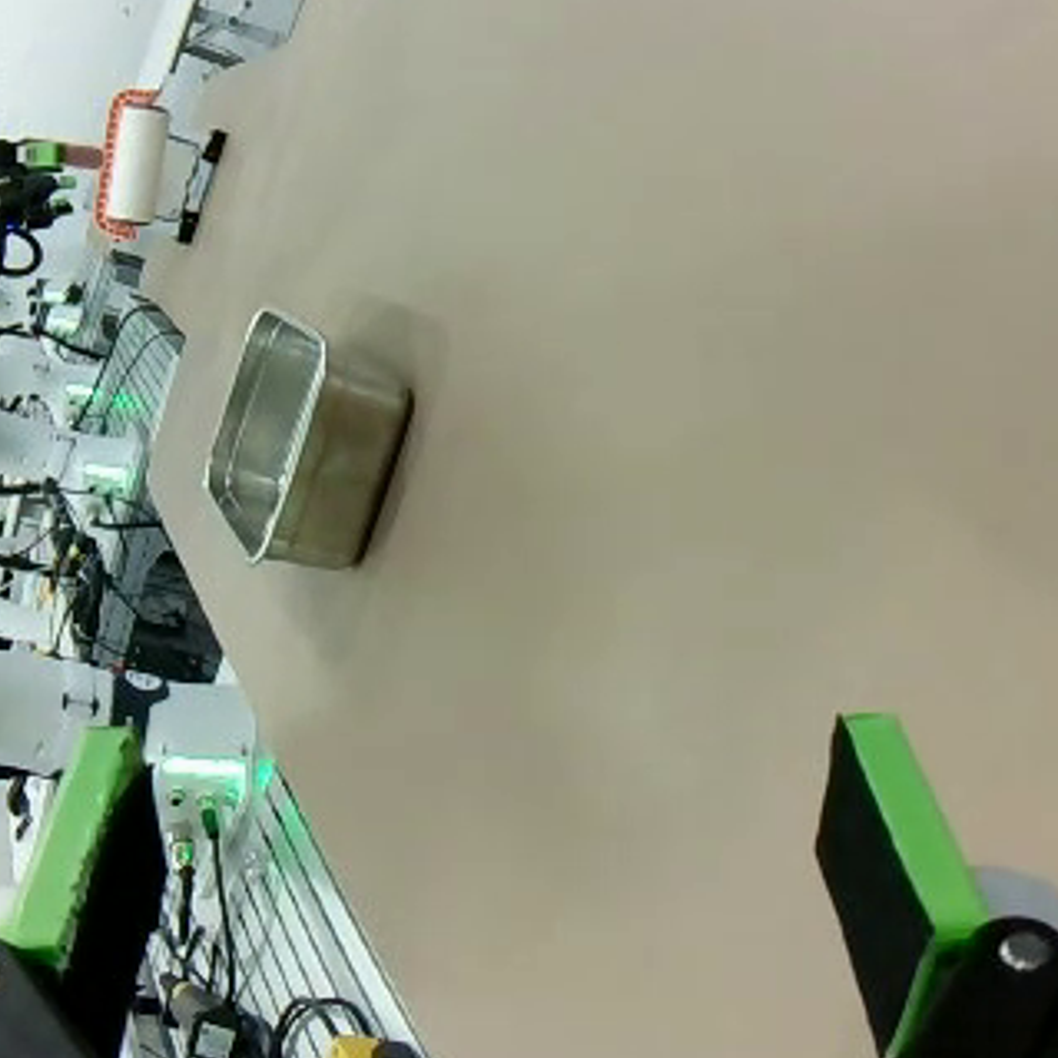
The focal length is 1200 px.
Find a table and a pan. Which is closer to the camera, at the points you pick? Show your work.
Table: pixel (943, 217), depth ≈ 32.8 cm
Pan: pixel (306, 439), depth ≈ 59.6 cm
Comparison: 32.8 < 59.6
Closer to the camera: table
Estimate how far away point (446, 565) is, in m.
0.548
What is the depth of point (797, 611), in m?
0.341
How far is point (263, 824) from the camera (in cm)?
106.0
